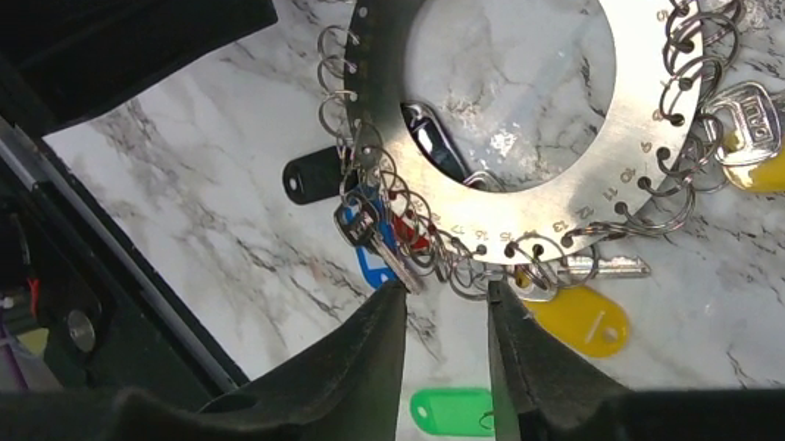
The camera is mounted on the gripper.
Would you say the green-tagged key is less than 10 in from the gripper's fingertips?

Yes

